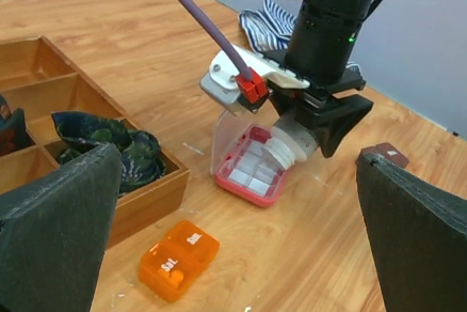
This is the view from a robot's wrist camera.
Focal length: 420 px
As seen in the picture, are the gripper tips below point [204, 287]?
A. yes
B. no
B. no
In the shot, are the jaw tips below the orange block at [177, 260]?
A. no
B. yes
A. no
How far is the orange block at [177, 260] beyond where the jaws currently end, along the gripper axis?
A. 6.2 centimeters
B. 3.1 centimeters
B. 3.1 centimeters
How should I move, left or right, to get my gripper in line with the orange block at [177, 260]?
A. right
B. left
B. left
